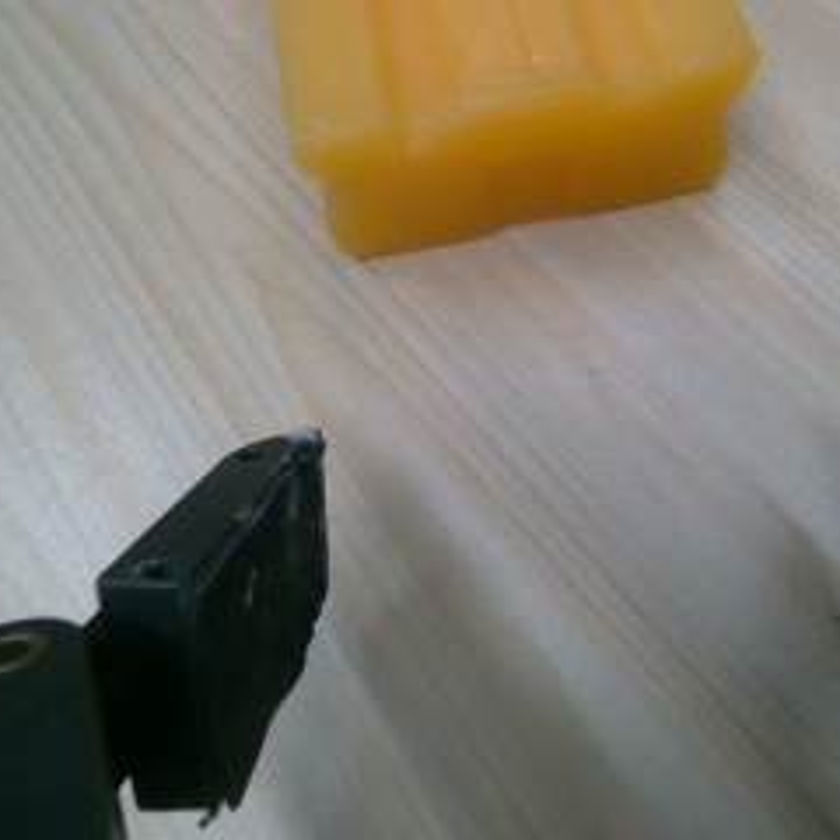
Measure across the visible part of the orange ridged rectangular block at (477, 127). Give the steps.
Actual size ≈ 6.8 cm
Opposite edges: (292, 127), (722, 127)
Size in the image = 722 - 292 = 430 px
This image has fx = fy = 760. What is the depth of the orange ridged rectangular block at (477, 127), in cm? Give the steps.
Depth = focal length × actual size / size in the image = 760 × 6.8 / 430 = 12.0 cm
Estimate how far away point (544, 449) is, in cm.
12.4
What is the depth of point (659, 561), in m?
0.117
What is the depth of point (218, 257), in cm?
14.1
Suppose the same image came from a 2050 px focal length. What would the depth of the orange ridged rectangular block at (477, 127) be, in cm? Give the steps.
Depth = focal length × actual size / size in the image = 2050 × 6.8 / 430 = 32.4 cm
